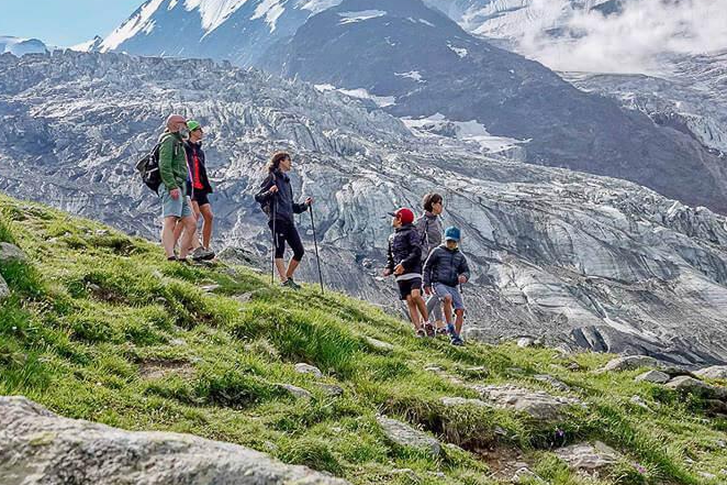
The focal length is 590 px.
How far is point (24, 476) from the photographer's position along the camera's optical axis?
218 centimetres

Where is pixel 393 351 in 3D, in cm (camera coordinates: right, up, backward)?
(57, -215, -1184)

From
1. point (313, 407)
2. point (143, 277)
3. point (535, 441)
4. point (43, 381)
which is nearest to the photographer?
point (43, 381)

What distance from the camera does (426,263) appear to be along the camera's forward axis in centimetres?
1492

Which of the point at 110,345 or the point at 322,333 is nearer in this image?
the point at 110,345

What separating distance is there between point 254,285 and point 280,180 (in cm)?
348

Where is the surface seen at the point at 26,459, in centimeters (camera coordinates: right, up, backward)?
(-135, -87, -225)

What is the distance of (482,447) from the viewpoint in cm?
844

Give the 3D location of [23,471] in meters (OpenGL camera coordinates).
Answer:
(-1.33, -0.90, -2.20)

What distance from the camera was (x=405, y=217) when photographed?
1559 cm

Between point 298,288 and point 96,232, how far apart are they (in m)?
5.96

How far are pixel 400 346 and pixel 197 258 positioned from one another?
5730 millimetres

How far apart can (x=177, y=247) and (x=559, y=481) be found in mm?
12035

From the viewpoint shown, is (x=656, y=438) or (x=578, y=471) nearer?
(x=578, y=471)

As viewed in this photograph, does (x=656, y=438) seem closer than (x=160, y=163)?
Yes

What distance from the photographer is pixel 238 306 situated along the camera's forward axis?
425 inches

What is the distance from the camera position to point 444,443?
7989 mm

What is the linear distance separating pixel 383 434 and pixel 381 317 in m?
9.67

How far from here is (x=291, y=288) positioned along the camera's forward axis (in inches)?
633

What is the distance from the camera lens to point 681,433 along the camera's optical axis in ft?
38.7

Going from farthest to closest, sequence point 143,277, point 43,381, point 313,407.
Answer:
point 143,277
point 313,407
point 43,381

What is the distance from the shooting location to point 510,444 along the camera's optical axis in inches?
340

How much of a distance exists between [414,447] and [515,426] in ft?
7.66
